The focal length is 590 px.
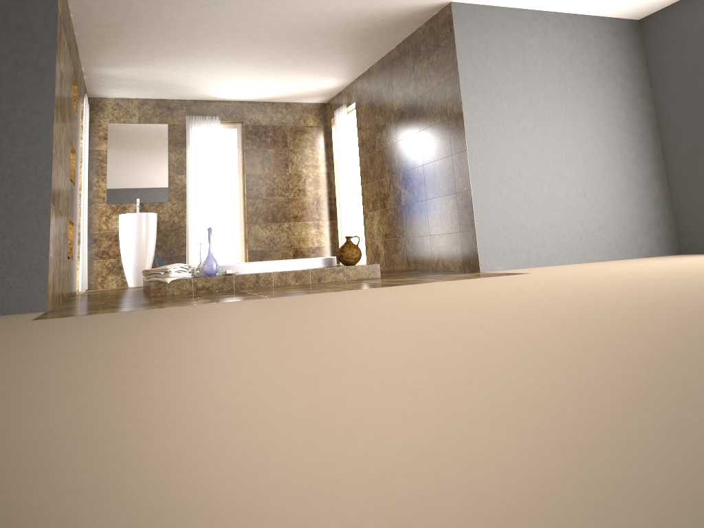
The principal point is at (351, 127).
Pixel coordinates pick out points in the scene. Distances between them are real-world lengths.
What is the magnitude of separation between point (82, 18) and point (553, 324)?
198 inches

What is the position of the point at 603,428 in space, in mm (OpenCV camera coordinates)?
(336, 402, 793)

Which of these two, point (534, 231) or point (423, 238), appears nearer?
point (534, 231)

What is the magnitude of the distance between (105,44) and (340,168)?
355cm

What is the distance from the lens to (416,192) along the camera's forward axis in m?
6.24

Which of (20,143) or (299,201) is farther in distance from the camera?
(299,201)

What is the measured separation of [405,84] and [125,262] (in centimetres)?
409

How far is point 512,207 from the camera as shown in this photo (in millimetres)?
5374

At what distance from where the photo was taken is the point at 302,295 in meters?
3.75

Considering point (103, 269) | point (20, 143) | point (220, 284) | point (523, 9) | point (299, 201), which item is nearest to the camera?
point (20, 143)

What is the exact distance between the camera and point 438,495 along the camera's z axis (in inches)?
24.3

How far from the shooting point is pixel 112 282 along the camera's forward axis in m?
7.55

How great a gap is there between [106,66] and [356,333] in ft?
19.0

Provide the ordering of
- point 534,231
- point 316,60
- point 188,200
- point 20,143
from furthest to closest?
point 188,200 → point 316,60 → point 534,231 → point 20,143

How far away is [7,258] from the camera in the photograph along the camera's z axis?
3915 millimetres

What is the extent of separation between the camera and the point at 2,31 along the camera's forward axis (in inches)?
165

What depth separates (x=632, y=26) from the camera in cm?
640

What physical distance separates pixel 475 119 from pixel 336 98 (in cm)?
351

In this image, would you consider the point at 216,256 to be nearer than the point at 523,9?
No

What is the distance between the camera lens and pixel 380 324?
2065mm

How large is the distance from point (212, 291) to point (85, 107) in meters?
3.19

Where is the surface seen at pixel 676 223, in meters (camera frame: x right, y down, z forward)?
(3.27, 0.97, 5.99)

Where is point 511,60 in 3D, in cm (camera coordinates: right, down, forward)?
(153, -65, 573)
